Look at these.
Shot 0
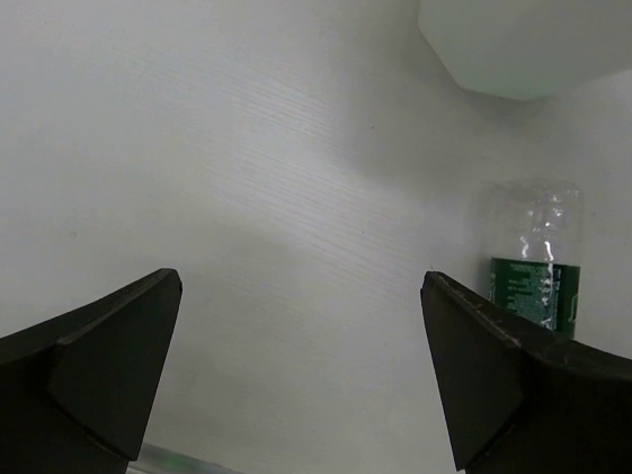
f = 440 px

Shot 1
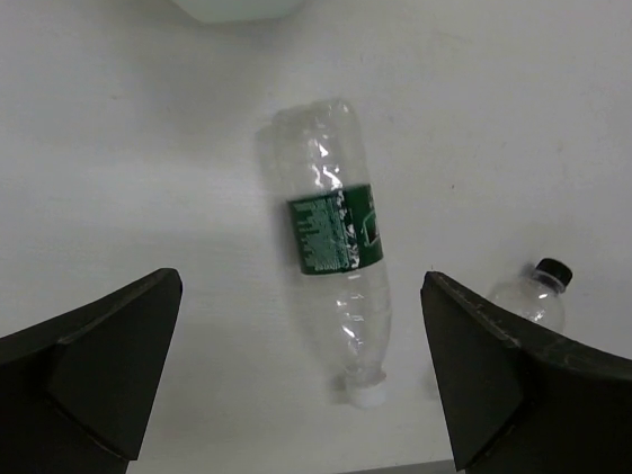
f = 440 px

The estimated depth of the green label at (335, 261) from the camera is 296 mm.
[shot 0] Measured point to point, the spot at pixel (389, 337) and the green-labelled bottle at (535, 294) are 114 mm apart.
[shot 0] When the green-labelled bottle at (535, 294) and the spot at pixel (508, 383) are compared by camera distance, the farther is the green-labelled bottle at (535, 294).
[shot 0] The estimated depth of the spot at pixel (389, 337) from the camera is 359 mm.
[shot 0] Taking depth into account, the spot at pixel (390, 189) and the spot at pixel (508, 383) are 283 mm apart.
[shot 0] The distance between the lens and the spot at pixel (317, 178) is 349 mm.
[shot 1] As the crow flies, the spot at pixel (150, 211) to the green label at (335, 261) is 138 mm.
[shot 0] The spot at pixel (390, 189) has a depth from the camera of 357 mm.
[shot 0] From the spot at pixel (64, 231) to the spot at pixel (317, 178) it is 192 mm.
